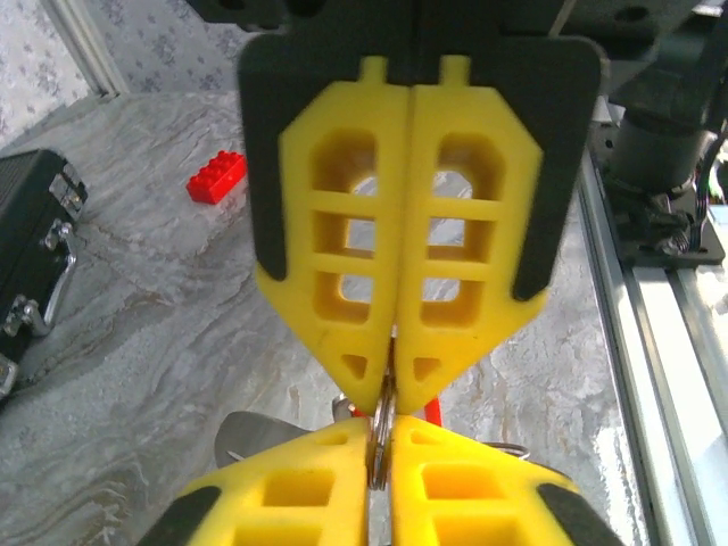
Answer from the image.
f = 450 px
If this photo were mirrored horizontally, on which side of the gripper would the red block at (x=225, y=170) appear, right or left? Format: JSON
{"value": "right"}
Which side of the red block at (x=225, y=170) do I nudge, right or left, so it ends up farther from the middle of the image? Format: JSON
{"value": "right"}
